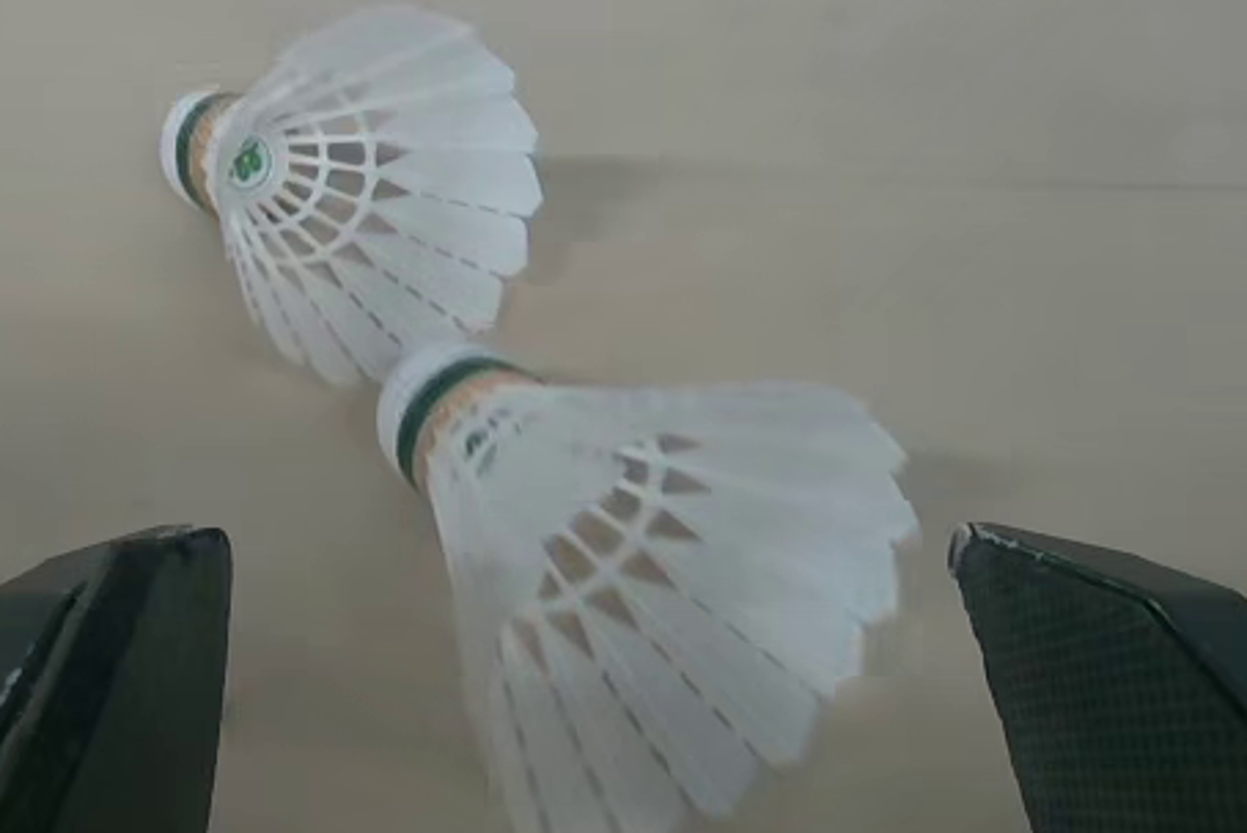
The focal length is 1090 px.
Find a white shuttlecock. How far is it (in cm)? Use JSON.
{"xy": [369, 182], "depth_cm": 21.0}
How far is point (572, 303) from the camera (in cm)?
21.2
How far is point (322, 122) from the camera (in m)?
0.215
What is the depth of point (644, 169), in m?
0.235
